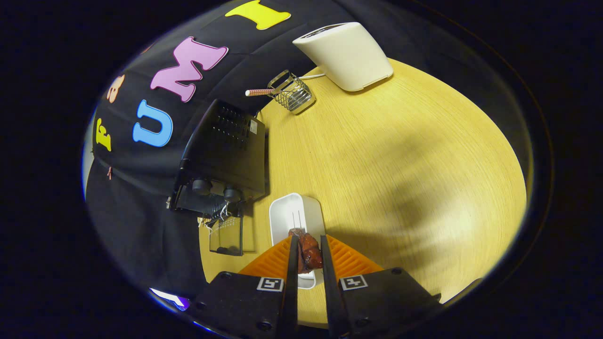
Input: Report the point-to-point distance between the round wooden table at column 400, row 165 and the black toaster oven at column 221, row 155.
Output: About 11.3 inches
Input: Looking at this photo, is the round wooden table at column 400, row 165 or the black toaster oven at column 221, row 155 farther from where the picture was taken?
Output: The black toaster oven
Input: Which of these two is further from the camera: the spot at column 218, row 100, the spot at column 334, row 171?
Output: The spot at column 218, row 100
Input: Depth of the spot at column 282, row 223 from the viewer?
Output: About 9.0 inches
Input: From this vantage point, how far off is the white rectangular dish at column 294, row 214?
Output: About 9.3 inches
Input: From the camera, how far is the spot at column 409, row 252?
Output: About 4.9 inches
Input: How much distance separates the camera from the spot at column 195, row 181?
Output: About 8.3 inches
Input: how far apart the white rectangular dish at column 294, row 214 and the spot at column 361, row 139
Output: About 6.6 inches
